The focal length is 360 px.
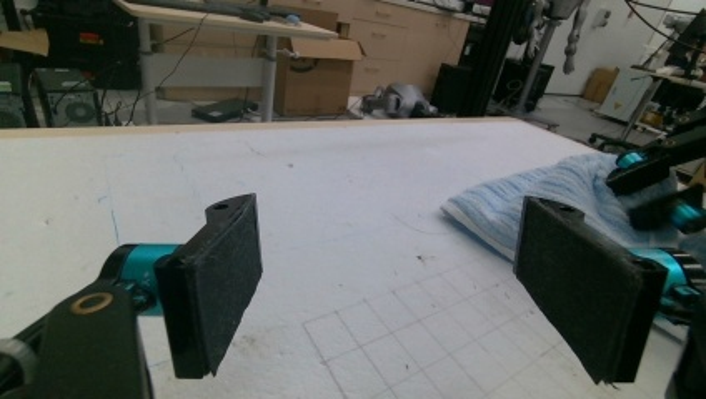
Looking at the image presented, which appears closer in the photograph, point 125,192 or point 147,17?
point 125,192

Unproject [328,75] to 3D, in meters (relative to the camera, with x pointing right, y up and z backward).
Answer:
(-0.147, 0.797, -2.339)

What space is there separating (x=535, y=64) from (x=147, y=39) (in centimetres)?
309.3

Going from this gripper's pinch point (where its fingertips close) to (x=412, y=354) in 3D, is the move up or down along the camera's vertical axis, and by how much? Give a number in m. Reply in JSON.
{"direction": "down", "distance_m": 0.070}

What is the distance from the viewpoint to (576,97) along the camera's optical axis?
414.0 centimetres

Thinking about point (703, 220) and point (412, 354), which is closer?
point (412, 354)

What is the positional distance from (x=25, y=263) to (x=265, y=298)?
0.397 feet

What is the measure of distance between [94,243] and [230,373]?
0.12 meters

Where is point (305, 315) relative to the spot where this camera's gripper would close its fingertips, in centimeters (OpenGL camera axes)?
(-3.4, -5.3, -7.1)

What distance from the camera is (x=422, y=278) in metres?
0.23

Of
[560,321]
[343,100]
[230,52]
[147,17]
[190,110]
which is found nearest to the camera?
[560,321]

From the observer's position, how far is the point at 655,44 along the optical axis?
3539 mm

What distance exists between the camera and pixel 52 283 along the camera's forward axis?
172 millimetres

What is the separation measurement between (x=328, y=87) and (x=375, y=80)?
0.60 meters

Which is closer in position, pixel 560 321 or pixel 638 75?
pixel 560 321

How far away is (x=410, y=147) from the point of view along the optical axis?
0.45m

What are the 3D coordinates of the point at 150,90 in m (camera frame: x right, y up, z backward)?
(-0.859, 0.461, -1.532)

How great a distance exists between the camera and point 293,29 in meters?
1.53

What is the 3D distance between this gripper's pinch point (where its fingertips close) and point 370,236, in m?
0.15

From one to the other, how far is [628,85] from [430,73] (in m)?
2.12

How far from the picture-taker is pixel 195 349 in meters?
0.07

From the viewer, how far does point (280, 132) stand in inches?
16.05

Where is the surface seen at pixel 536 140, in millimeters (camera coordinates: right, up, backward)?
(313, 98, -606)

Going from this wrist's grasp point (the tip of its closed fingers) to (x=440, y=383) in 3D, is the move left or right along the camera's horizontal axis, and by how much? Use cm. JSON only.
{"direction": "right", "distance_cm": 3.0}

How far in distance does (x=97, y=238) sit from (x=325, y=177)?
17.9cm

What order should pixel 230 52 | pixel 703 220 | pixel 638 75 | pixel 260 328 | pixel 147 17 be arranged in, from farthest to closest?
pixel 638 75 > pixel 230 52 > pixel 147 17 > pixel 703 220 > pixel 260 328

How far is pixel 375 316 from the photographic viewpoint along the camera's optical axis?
0.19 meters
